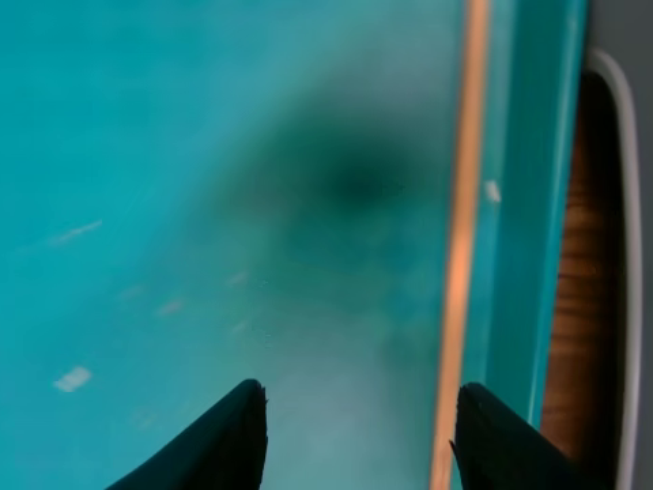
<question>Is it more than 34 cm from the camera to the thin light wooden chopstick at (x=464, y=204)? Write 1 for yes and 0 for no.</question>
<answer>0</answer>
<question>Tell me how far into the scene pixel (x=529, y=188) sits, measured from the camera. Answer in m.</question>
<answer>0.129 m.</answer>
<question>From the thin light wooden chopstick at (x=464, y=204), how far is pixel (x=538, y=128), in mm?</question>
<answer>31 mm.</answer>
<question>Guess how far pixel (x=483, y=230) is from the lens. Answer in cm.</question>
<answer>14.0 cm.</answer>
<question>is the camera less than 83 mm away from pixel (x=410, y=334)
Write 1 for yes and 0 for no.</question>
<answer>0</answer>
